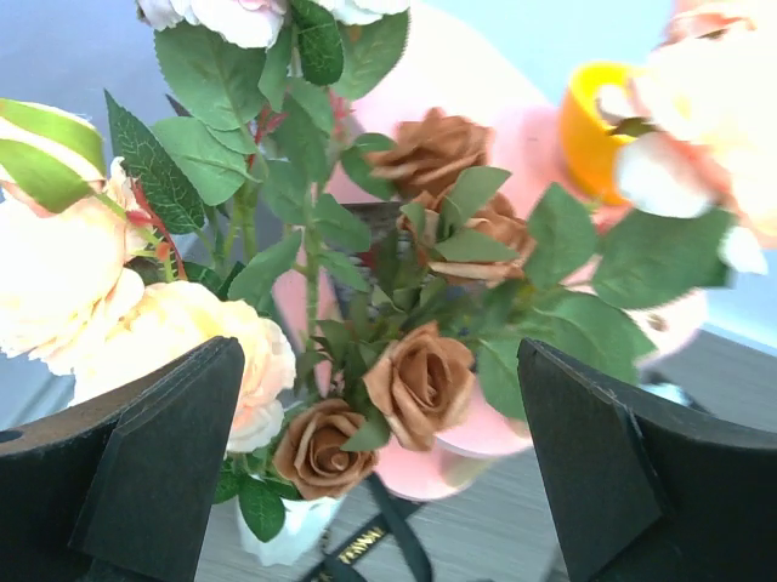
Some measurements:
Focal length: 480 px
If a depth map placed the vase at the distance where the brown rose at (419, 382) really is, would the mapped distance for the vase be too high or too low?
Too low
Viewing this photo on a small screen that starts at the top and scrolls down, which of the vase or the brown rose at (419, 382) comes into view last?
The vase
